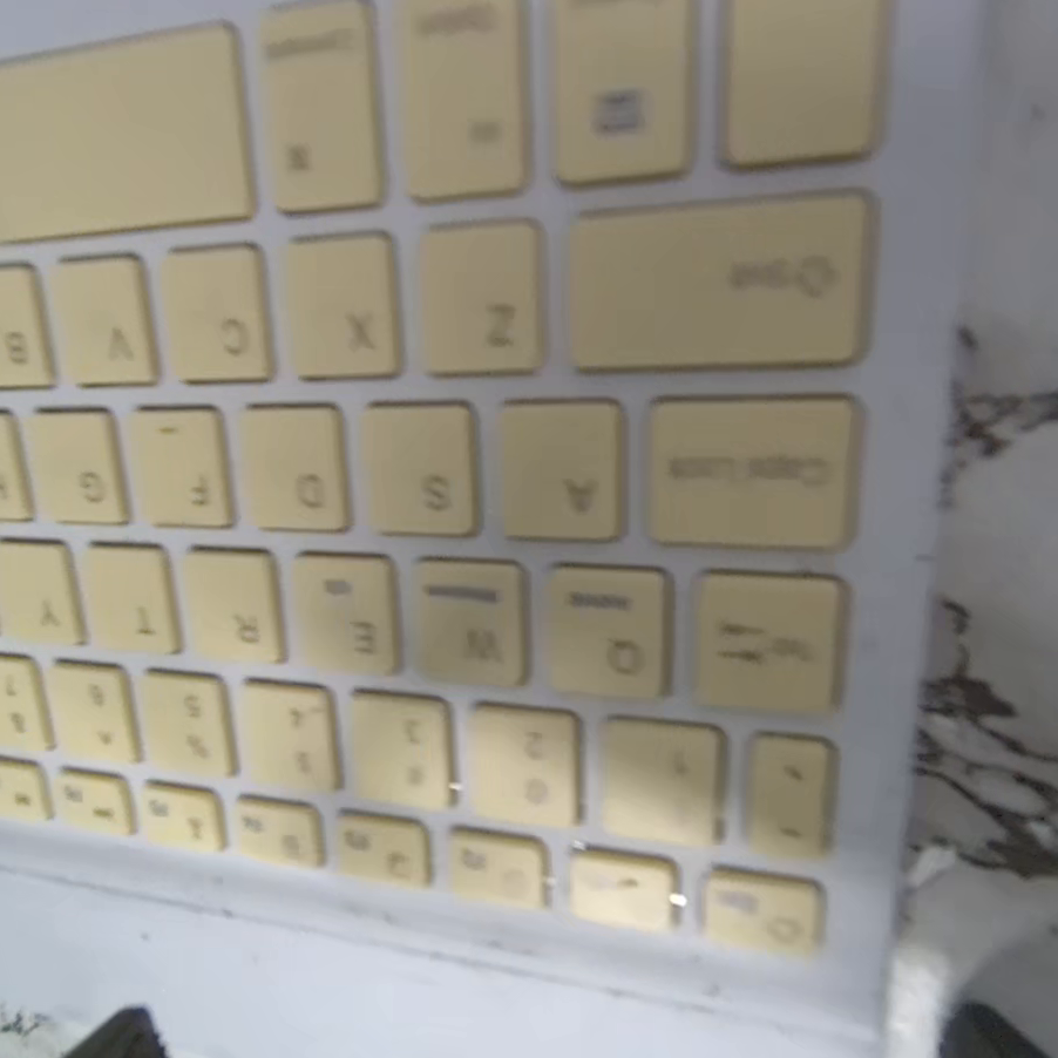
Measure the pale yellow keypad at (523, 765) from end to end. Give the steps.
Physical span ≈ 1.5 cm
Opposite edges: (520, 822), (527, 707)
Apparent span = √((527 − 520)² + (822 − 707)²) = 115 px
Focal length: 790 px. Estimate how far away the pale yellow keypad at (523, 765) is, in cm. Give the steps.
Distance = focal length × physical span / apparent span = 790 × 1.5 / 115 = 10.3 cm
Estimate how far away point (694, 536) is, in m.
0.089
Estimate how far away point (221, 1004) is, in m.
0.132
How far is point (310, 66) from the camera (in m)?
0.089
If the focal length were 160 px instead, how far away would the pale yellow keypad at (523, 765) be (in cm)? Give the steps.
Distance = focal length × physical span / apparent span = 160 × 1.5 / 115 = 2.1 cm
